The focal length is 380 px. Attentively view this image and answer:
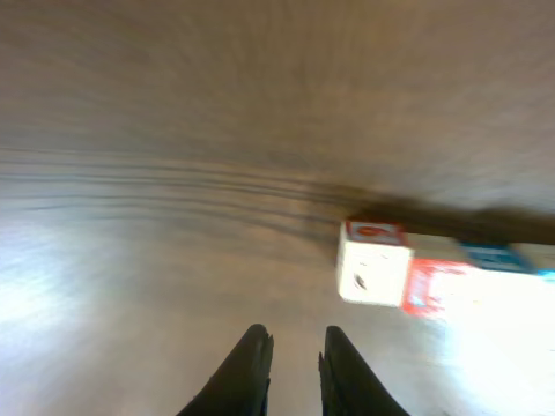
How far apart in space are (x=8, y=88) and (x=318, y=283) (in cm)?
18.4

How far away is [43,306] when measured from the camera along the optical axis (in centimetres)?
22.9

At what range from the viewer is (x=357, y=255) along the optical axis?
16.5cm

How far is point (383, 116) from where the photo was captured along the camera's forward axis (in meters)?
0.175

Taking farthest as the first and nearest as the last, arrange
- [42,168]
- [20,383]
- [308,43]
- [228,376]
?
[20,383], [42,168], [308,43], [228,376]

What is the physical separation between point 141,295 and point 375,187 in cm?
14.5

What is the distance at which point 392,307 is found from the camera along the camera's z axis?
20.9 cm

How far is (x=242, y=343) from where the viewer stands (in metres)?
0.082

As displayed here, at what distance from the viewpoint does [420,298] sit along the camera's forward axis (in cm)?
17.2

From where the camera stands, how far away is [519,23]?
157 mm

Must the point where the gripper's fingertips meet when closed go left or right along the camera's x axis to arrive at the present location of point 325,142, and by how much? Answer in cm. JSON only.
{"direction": "right", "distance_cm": 1.9}

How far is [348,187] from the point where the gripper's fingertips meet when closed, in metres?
0.108

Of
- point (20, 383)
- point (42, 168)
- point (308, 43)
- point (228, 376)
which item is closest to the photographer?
point (228, 376)

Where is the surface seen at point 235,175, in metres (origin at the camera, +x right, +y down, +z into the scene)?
(-0.021, -0.017, 0.191)

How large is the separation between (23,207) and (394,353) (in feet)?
0.737

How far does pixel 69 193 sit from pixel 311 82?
138 millimetres

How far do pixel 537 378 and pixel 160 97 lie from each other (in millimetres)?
266

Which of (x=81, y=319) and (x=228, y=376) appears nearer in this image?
(x=228, y=376)

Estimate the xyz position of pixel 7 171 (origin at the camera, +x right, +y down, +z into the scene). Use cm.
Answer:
(-14.1, -1.9, 20.1)

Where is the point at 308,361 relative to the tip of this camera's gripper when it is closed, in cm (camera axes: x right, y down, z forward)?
(1.5, 5.8, 13.2)

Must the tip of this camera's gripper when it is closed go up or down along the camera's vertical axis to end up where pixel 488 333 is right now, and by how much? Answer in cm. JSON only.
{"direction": "down", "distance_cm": 3.8}

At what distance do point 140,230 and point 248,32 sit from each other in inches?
4.55

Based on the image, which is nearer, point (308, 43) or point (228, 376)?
point (228, 376)

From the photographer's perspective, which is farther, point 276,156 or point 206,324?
point 206,324

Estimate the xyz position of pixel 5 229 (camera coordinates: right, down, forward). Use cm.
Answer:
(-15.1, 1.2, 21.3)

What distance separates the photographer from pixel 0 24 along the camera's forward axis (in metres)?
0.176

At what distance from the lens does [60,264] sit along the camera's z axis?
21.7cm
